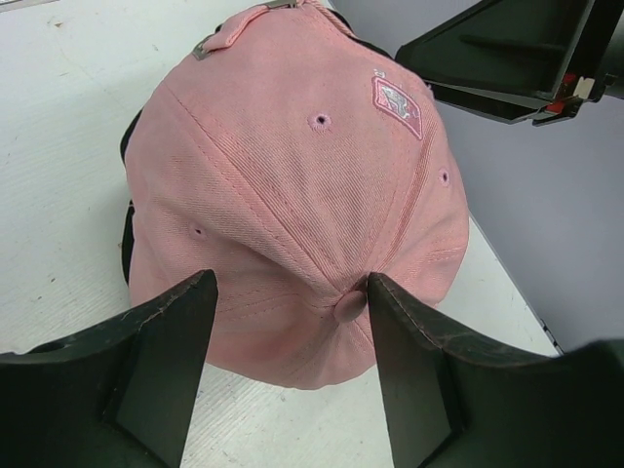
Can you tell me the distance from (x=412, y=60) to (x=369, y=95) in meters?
0.071

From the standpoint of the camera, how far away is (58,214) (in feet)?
0.994

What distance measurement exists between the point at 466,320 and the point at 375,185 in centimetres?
41.0

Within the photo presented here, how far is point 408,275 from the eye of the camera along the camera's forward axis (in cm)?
16.6

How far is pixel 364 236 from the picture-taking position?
0.140 m

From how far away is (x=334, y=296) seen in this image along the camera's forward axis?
0.453 feet

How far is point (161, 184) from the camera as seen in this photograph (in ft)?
0.467

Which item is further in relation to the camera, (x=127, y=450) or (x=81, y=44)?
(x=81, y=44)

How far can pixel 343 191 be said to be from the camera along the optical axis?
0.137 meters

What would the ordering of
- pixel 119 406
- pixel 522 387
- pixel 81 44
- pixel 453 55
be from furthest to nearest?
1. pixel 81 44
2. pixel 453 55
3. pixel 119 406
4. pixel 522 387

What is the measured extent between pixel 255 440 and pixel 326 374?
0.212 metres

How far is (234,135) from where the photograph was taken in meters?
0.132

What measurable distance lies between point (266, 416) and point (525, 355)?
31.7 cm

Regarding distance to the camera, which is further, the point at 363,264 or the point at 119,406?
the point at 363,264

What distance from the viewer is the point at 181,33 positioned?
39.1 centimetres

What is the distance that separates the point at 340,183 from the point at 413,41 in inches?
4.48

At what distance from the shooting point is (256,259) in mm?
142

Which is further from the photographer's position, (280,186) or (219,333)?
(219,333)

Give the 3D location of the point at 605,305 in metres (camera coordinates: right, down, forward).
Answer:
(0.416, 0.094, 0.523)

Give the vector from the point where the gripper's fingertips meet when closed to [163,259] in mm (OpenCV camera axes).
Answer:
(-51, -8, 2)

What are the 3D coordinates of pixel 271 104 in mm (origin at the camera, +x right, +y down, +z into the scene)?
(-12, -48, 139)

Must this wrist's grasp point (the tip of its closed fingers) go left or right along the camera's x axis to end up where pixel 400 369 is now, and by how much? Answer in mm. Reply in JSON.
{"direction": "right", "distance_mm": 30}

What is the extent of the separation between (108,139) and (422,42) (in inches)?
10.65

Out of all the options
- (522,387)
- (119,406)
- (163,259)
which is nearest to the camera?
(522,387)

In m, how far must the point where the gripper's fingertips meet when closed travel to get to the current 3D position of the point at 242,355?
0.045

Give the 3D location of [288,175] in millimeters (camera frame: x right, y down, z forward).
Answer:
(-6, -21, 131)

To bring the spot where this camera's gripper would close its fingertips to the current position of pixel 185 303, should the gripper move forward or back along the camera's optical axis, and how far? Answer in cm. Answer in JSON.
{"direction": "back", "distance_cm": 3.4}
